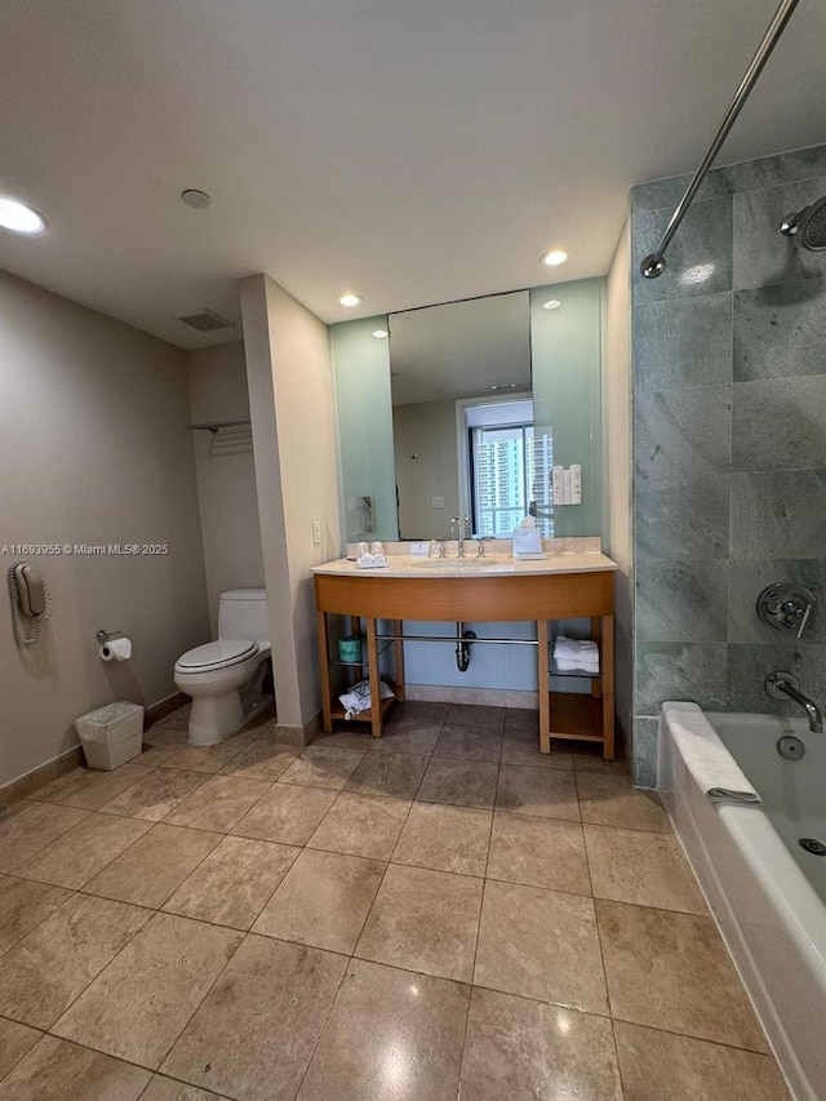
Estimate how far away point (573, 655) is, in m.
1.983
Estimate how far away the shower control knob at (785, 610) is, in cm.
150.5
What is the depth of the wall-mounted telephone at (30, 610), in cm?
188.3
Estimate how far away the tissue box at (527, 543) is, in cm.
221.3
